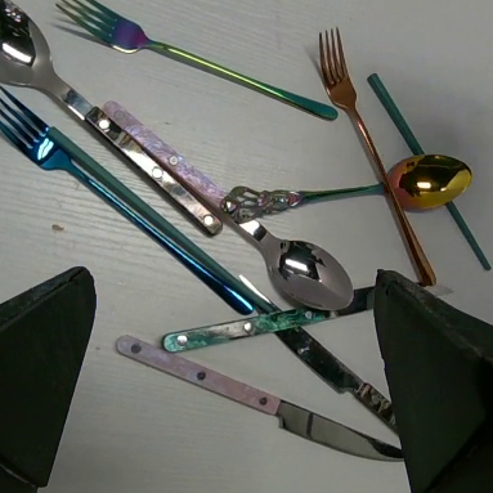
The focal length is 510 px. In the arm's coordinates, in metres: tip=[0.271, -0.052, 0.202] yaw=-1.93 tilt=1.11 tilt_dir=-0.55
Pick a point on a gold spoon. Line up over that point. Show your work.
Gold spoon: at (427, 182)
Spot straight below the gripper: (139, 301)
Offset right in the image ~ 0.207 m
Offset up in the image ~ 0.092 m
Image right, in the arm's axes = (cos(yaw), sin(yaw)) = (cos(-1.93), sin(-1.93)) = (-0.352, -0.936)
Image up, in the arm's axes = (-sin(yaw), cos(yaw)) = (0.936, -0.352)
Move = offset right * image right + offset up * image up = 0.207 * (-0.352, -0.936) + 0.092 * (0.936, -0.352) = (0.013, -0.226) m
New position = tip + move = (0.271, -0.052) + (0.013, -0.226) = (0.284, -0.278) m
Distance to move = sqrt(0.013**2 + (-0.226)**2) = 0.226 m
Lined up before the move (within 0.02 m)? 0.226 >= 0.02, so no
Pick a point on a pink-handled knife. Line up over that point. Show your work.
Pink-handled knife: at (223, 384)
Spot straight below the gripper: (139, 301)
Offset right in the image ~ 0.055 m
Offset up in the image ~ -0.053 m
Image right, in the arm's axes = (cos(yaw), sin(yaw)) = (cos(-1.93), sin(-1.93)) = (-0.352, -0.936)
Image up, in the arm's axes = (-sin(yaw), cos(yaw)) = (0.936, -0.352)
Move = offset right * image right + offset up * image up = 0.055 * (-0.352, -0.936) + (-0.053) * (0.936, -0.352) = (-0.069, -0.033) m
New position = tip + move = (0.271, -0.052) + (-0.069, -0.033) = (0.202, -0.085) m
Distance to move = sqrt((-0.069)**2 + (-0.033)**2) = 0.076 m
Lined up before the move (within 0.02 m)? 0.076 >= 0.02, so no
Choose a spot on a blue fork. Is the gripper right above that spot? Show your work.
Blue fork: at (43, 146)
Spot straight below the gripper: (139, 301)
Offset right in the image ~ -0.065 m
Offset up in the image ~ 0.096 m
Image right, in the arm's axes = (cos(yaw), sin(yaw)) = (cos(-1.93), sin(-1.93)) = (-0.352, -0.936)
Image up, in the arm's axes = (-sin(yaw), cos(yaw)) = (0.936, -0.352)
Move = offset right * image right + offset up * image up = -0.065 * (-0.352, -0.936) + 0.096 * (0.936, -0.352) = (0.113, 0.027) m
New position = tip + move = (0.271, -0.052) + (0.113, 0.027) = (0.384, -0.025) m
Distance to move = sqrt(0.113**2 + 0.027**2) = 0.116 m
Lined up (within 0.02 m)? 0.116 >= 0.02, so no
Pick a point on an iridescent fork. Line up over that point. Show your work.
Iridescent fork: at (125, 34)
Spot straight below the gripper: (139, 301)
Offset right in the image ~ -0.019 m
Offset up in the image ~ 0.181 m
Image right, in the arm's axes = (cos(yaw), sin(yaw)) = (cos(-1.93), sin(-1.93)) = (-0.352, -0.936)
Image up, in the arm's axes = (-sin(yaw), cos(yaw)) = (0.936, -0.352)
Move = offset right * image right + offset up * image up = -0.019 * (-0.352, -0.936) + 0.181 * (0.936, -0.352) = (0.176, -0.046) m
New position = tip + move = (0.271, -0.052) + (0.176, -0.046) = (0.447, -0.098) m
Distance to move = sqrt(0.176**2 + (-0.046)**2) = 0.182 m
Lined up before the move (within 0.02 m)? 0.182 >= 0.02, so no
